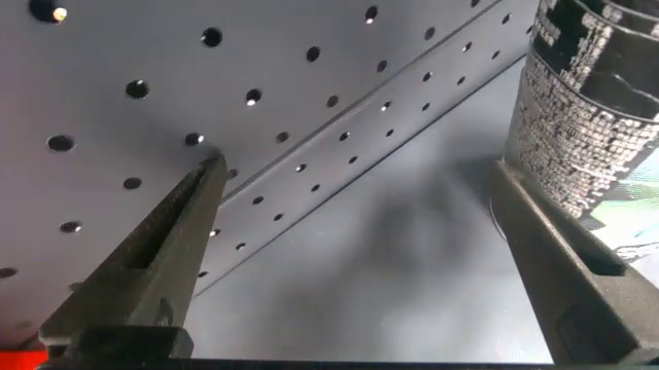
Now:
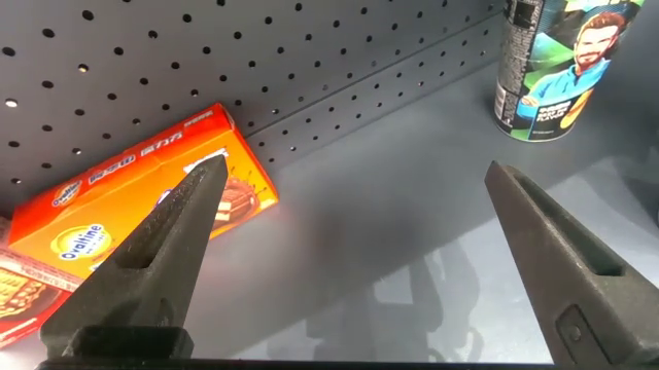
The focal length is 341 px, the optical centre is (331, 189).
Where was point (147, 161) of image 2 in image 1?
out of view
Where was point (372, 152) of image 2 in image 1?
[314, 294]
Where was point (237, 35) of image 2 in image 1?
out of view
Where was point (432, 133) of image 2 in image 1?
[425, 237]
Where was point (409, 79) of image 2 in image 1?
[366, 139]
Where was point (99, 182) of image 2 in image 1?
out of view
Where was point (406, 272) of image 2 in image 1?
out of view
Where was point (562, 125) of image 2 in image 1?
out of view
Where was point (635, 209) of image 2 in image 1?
out of view
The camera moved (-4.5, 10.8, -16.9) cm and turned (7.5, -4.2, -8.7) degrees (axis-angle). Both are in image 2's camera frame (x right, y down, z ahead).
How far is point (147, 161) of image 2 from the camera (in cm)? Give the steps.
Match in image 1: out of view, so can't triangulate
Estimated depth ≈ 22.9 cm
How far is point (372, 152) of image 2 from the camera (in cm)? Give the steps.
Match in image 1: (314, 294)
Lens distortion: small
With the camera's turn undone = (314, 294) rotated by (-7.5, 4.2, 8.7) degrees = (319, 343)
Shift in y = 343 − 152 = 191 px
Pixels from centre = 343 − 189 = 154 px
Depth = (focal length × move down − pixels from centre × move ahead) / shift = (341 × 10.8 − 154 × (-16.9)) / 191 = (3682.8 − (-2602.6)) / 191 = 6285.4 / 191 = 32.9 cm
